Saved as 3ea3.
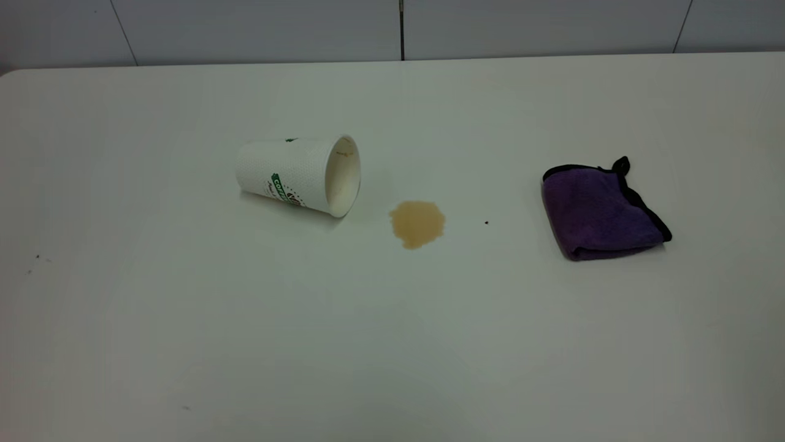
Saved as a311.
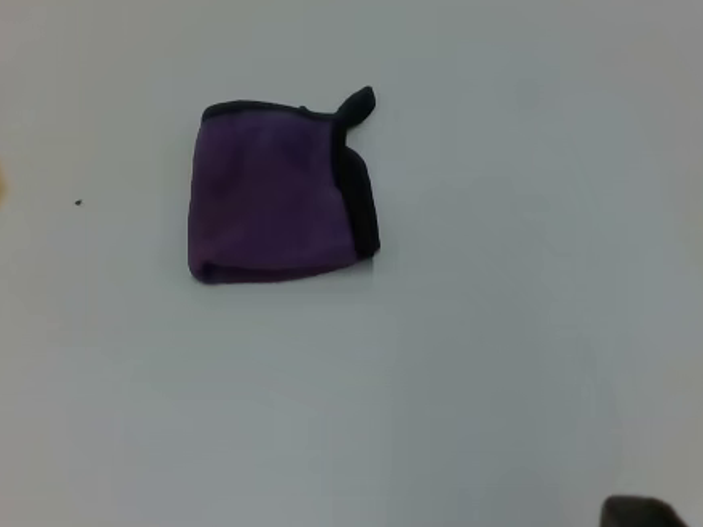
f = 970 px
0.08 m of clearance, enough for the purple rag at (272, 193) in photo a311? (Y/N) N
